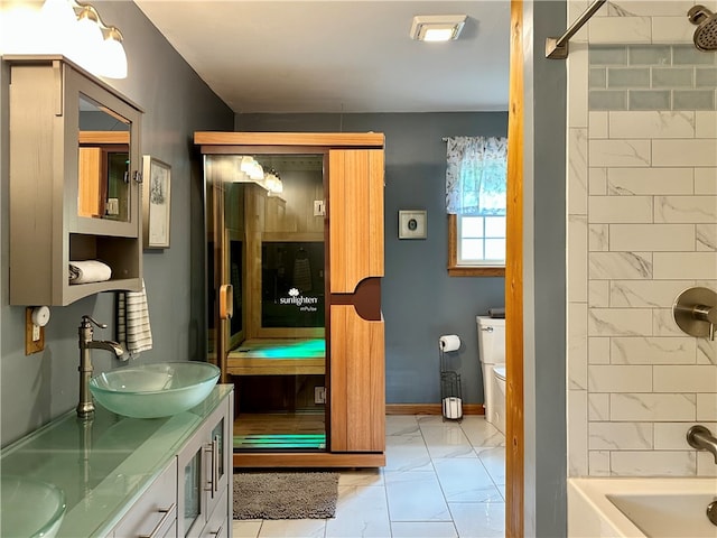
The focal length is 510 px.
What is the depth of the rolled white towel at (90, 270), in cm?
159.5
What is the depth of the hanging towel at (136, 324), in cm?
205.3
